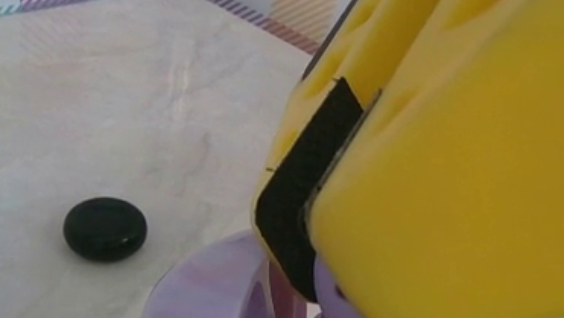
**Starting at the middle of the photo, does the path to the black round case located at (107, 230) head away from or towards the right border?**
Away from.

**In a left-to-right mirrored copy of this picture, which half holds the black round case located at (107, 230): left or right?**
Right.

